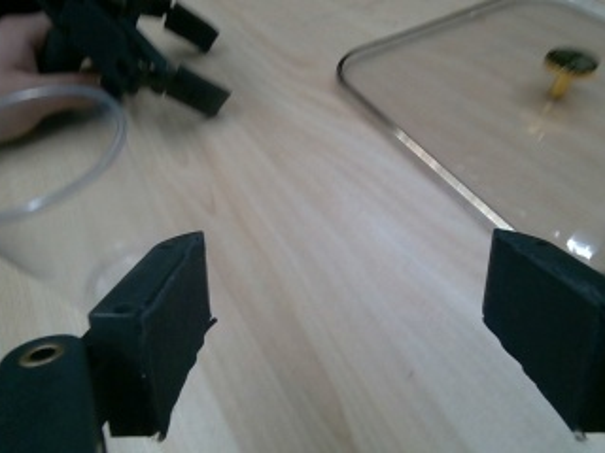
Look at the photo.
the spot at pixel 278,202 z distance from camera (centimetres): 24.4
the spot at pixel 326,38 z distance from camera (centimetres): 36.0
the spot at pixel 428,29 distance from lens (centimetres): 35.8
farther from lens, the spot at pixel 275,301 or the spot at pixel 401,423: spot at pixel 275,301
the spot at pixel 116,227 depth from viewpoint (centimetres): 16.3
3D distance between the spot at pixel 401,423 and the spot at pixel 278,202 (centimetres): 13.4
the spot at pixel 237,431 distance from lens (centimetres): 16.7
the spot at pixel 116,227 / the spot at pixel 237,431 distance (centimetres): 9.6
